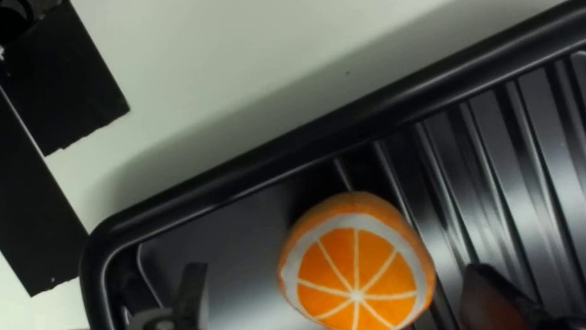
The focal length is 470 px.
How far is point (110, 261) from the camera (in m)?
0.197
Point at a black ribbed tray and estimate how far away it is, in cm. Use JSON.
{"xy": [240, 191], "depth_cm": 17.9}
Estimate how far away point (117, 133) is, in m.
0.210
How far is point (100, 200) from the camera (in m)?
0.222
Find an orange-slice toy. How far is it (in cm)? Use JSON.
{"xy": [359, 266], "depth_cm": 16.6}
